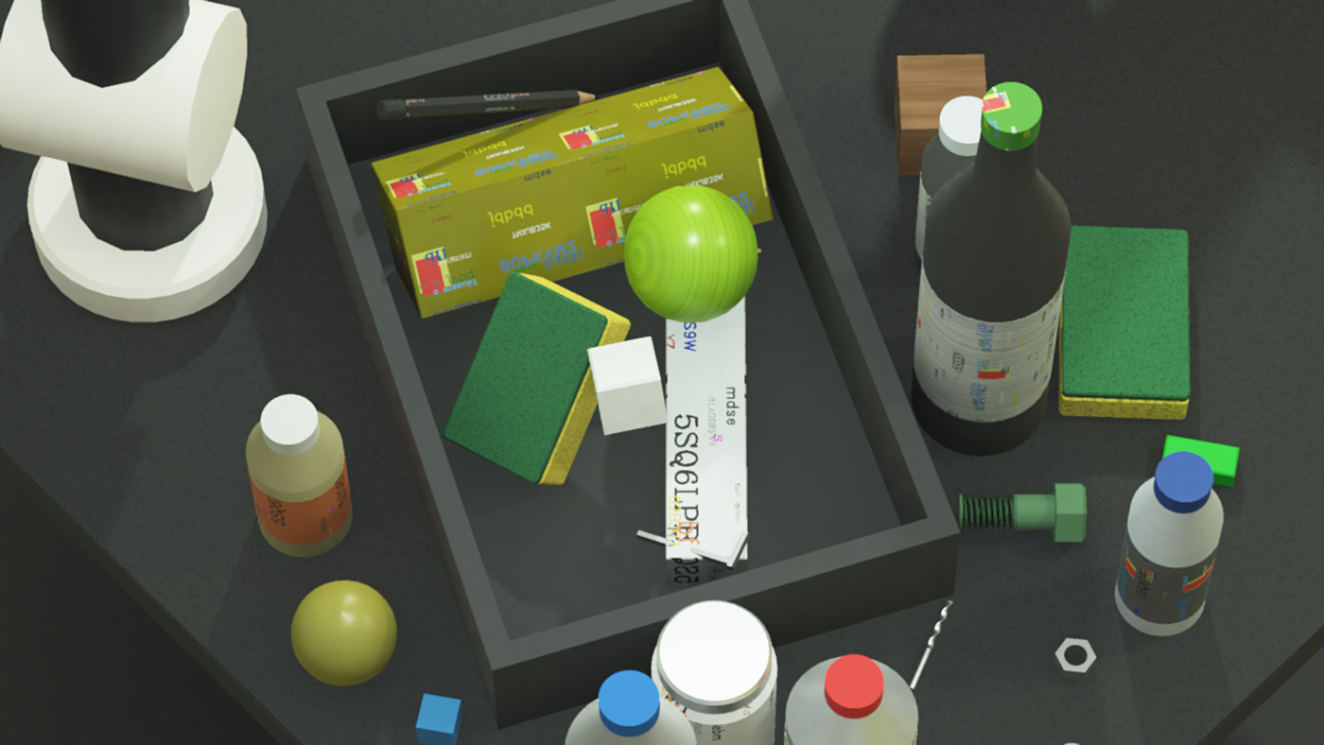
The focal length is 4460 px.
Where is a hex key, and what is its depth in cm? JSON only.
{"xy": [704, 554], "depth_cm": 240.3}
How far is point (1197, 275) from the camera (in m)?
2.53
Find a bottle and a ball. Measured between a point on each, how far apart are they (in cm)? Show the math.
Bottle: at (851, 705), depth ≈ 225.1 cm
Ball: at (343, 632), depth ≈ 236.6 cm
Difference in the image plane ≈ 26.6 cm
Depth difference = 236.6 - 225.1 = 11.5 cm
Straight-line distance = √(difference in the image plane² + depth difference²) = √(26.6² + 11.5²) = 29.0 cm
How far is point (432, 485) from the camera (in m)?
2.38
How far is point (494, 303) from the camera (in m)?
2.52
